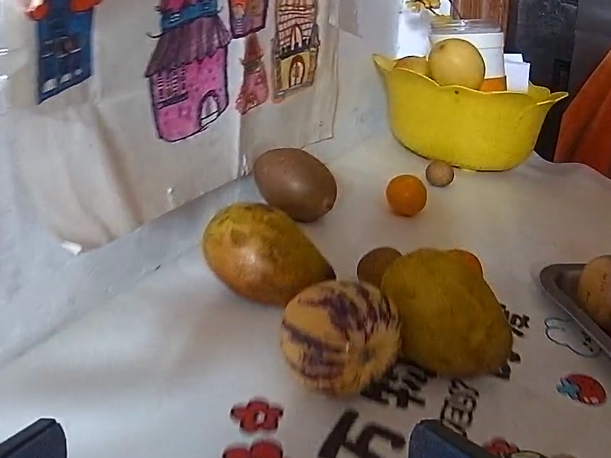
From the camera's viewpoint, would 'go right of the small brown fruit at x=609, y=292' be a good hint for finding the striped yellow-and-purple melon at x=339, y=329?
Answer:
no
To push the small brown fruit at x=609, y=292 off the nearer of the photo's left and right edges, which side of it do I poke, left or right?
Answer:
left
